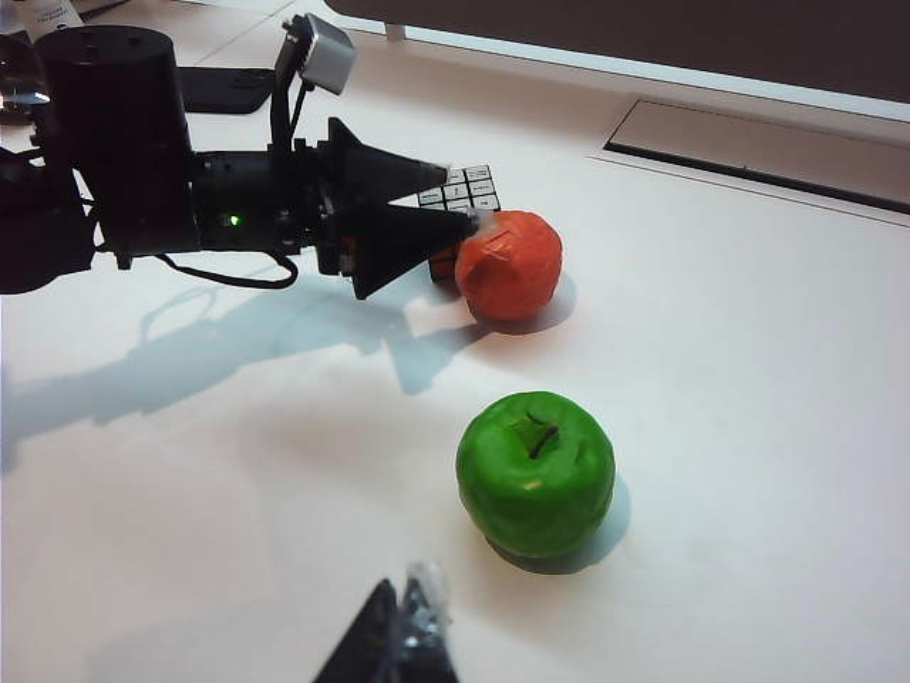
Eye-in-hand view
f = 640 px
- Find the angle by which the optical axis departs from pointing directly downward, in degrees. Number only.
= 42
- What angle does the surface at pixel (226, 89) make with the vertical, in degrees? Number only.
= 89
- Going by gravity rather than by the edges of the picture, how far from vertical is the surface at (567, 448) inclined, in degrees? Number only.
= 86
